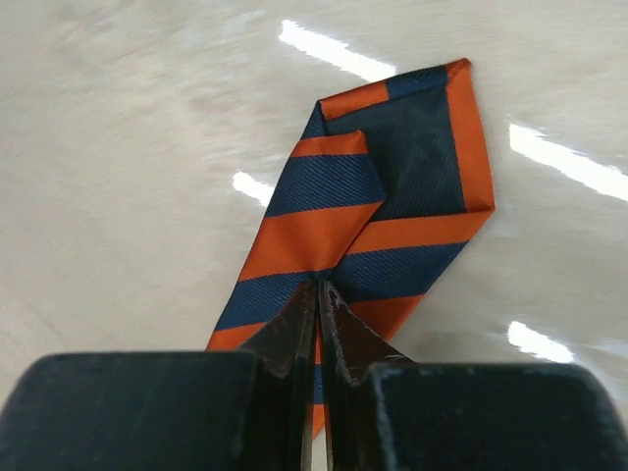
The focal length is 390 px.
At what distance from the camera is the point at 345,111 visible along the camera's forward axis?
128 millimetres

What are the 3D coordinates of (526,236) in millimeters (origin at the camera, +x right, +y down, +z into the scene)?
(67, -1, 125)

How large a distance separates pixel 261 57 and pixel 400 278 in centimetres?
9.2

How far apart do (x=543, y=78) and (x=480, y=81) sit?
0.017 m

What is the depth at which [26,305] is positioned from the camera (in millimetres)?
210

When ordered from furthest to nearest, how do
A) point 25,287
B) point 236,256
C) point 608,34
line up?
point 25,287 > point 236,256 > point 608,34

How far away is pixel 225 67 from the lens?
14.2cm

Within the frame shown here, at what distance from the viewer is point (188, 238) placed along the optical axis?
16.6cm

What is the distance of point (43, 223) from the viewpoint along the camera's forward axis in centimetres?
19.1

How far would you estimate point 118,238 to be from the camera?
0.178m

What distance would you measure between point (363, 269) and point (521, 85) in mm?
76

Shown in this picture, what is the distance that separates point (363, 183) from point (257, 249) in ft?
0.157

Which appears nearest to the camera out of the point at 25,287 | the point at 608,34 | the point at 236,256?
the point at 608,34

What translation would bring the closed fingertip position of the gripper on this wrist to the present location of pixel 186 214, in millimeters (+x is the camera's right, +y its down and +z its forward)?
(-56, -29, 14)

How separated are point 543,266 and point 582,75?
58 millimetres

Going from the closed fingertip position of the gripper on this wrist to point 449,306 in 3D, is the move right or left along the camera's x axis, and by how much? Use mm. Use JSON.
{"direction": "right", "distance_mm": 48}

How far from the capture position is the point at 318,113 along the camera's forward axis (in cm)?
12.9

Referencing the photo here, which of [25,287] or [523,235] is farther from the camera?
[25,287]

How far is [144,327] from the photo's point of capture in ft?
0.615

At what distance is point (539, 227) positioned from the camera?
0.123 metres

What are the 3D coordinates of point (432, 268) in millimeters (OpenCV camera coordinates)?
(38, 9, 132)

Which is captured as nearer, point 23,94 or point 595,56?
point 595,56

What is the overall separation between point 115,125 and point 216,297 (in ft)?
0.280

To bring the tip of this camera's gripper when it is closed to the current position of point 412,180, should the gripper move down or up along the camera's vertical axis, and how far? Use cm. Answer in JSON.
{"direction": "up", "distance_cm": 3.8}

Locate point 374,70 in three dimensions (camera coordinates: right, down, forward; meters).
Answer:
(0.017, -0.056, 0.126)

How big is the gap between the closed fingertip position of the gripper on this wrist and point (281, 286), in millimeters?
15

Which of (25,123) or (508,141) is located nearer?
(508,141)
